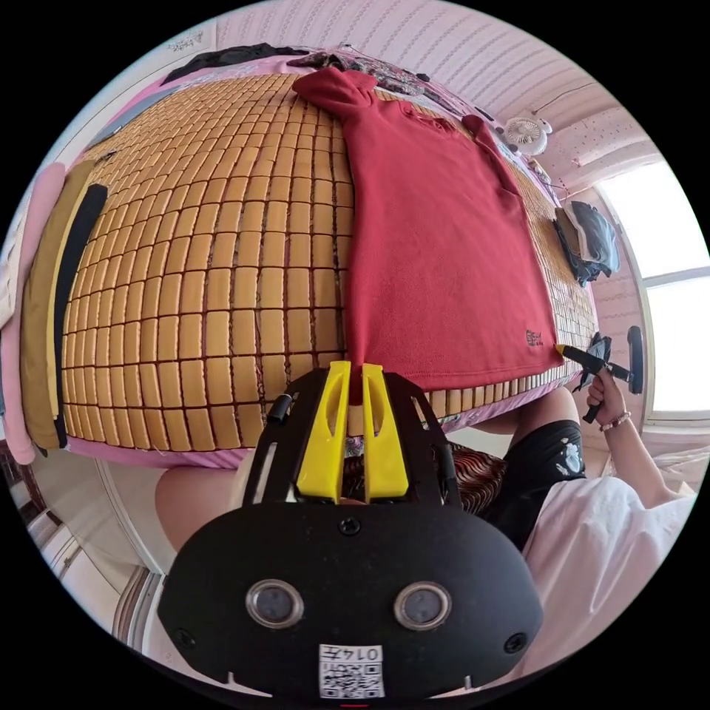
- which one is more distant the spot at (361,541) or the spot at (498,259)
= spot at (498,259)
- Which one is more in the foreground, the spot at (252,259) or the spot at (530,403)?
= spot at (252,259)
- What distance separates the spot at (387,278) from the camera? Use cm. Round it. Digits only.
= 21
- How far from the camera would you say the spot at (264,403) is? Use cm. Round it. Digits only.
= 17
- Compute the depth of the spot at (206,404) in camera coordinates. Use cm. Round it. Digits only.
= 15
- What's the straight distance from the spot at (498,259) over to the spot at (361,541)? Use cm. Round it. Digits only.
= 40
